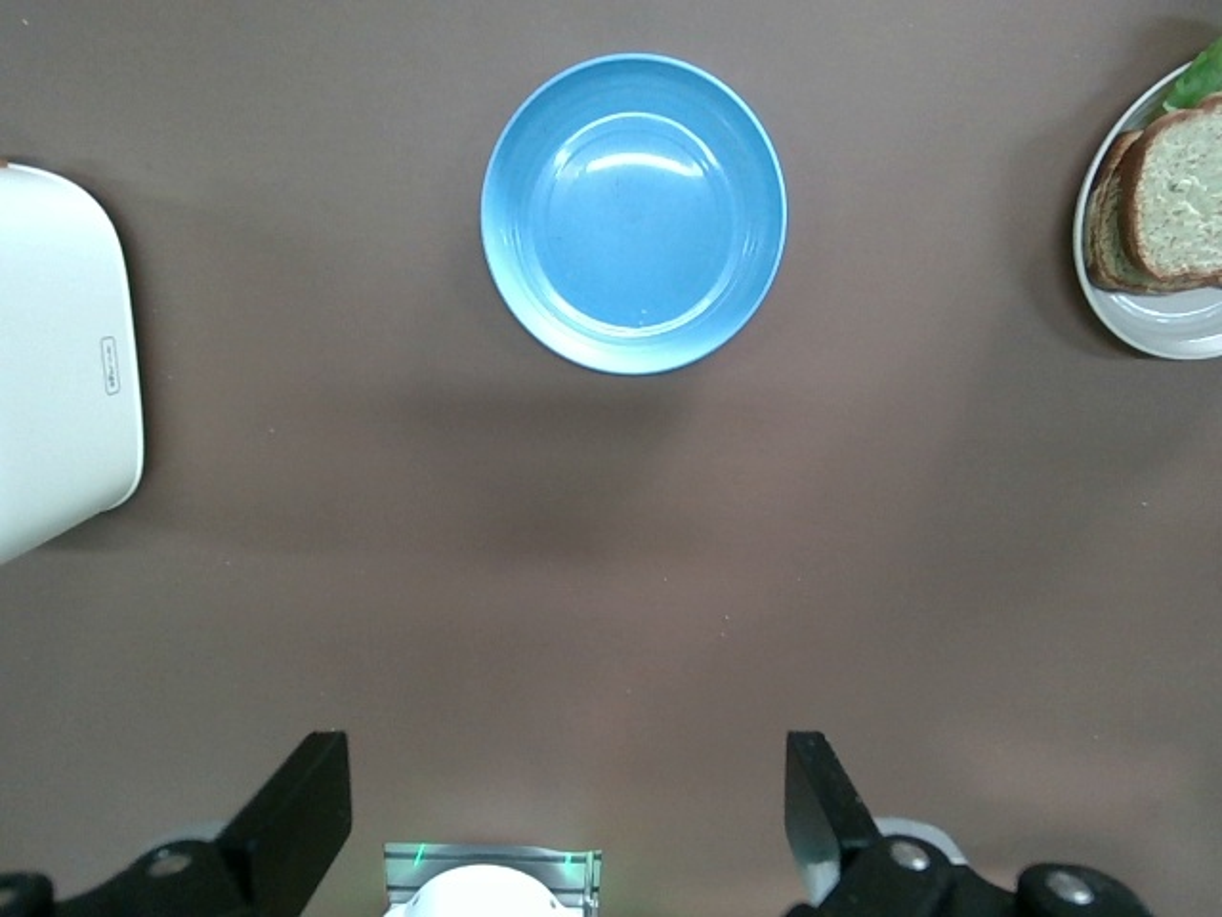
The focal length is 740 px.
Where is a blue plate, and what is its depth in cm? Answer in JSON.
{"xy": [634, 209], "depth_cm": 49.7}
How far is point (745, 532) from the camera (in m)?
0.580
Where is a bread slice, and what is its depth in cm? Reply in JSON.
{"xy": [1169, 172], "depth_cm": 45.9}
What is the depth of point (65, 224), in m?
0.441
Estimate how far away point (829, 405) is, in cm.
55.1
